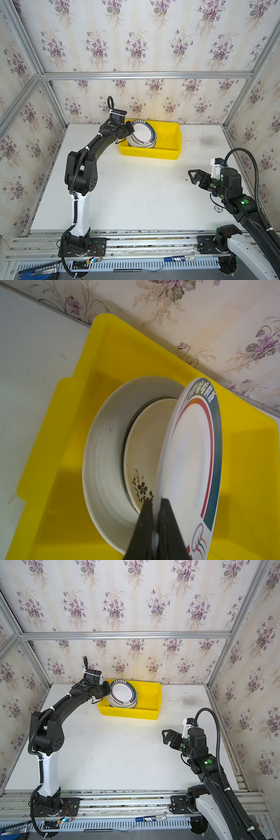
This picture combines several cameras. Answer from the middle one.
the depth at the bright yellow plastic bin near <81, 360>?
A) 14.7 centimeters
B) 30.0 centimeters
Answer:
A
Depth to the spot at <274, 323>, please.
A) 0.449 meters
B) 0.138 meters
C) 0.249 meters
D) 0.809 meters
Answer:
C
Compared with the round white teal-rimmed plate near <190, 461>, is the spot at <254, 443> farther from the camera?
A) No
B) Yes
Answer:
B
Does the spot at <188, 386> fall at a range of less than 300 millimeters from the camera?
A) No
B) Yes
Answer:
B
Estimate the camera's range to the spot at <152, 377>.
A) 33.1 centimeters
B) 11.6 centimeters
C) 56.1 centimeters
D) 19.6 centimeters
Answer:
D
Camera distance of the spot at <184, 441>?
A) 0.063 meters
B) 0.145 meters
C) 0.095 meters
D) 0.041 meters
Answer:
B
